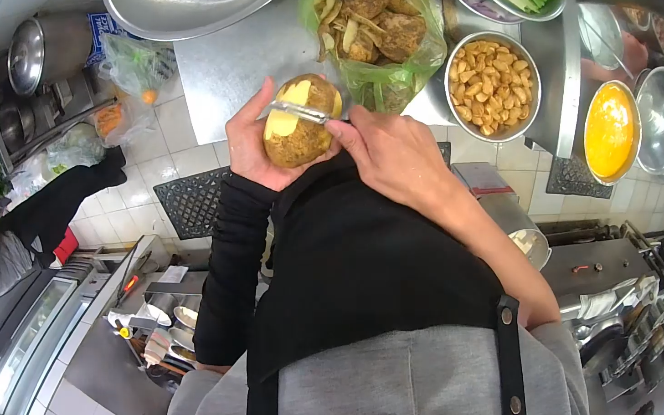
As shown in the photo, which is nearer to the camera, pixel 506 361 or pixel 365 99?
pixel 506 361

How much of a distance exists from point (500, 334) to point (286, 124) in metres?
0.284

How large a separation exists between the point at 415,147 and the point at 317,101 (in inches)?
4.47

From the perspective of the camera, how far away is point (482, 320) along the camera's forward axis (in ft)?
0.632

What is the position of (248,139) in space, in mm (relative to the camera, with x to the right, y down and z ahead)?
(-88, -75, 289)

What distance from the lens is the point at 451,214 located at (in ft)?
0.918

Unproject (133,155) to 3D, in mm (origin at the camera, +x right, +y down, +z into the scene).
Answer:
(-1249, -372, 1445)

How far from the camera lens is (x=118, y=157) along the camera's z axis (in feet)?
4.731

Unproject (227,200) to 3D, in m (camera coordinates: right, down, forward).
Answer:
(-0.122, -0.009, 0.312)

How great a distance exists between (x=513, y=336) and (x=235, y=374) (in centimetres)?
24.8

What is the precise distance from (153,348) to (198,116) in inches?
32.97

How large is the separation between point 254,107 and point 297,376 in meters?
0.263

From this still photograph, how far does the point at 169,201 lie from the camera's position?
1.638 meters

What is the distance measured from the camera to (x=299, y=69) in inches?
16.31

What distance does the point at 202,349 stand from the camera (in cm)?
31.6

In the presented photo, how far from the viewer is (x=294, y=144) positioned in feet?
0.945

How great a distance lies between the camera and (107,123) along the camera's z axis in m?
1.193

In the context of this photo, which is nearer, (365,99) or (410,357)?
(410,357)

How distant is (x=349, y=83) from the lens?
0.383m

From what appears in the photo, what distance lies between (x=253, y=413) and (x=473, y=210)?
28.9cm
